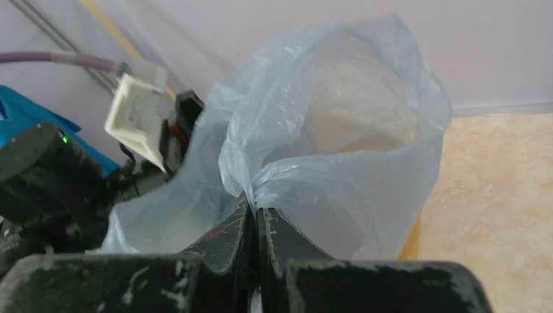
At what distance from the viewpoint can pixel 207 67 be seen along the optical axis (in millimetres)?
810

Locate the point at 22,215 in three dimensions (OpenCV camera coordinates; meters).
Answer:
(-0.192, 0.044, 0.229)

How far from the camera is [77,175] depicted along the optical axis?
0.748ft

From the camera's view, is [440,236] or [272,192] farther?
[440,236]

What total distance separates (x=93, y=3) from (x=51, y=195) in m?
0.673

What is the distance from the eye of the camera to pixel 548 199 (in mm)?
534

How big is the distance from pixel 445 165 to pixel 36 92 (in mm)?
982

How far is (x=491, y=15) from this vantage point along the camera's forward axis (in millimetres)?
529

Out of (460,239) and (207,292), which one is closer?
(207,292)

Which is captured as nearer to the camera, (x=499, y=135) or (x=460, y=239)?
(x=460, y=239)

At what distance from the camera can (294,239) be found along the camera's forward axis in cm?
8.7

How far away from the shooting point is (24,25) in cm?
75.5

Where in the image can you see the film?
(335,156)

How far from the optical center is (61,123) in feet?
2.417

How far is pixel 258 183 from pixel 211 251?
0.198ft

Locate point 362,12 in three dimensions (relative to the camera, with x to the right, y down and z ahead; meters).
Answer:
(0.159, -0.266, 0.582)

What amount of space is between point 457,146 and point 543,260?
0.782 feet

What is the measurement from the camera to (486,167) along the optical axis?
0.600 metres
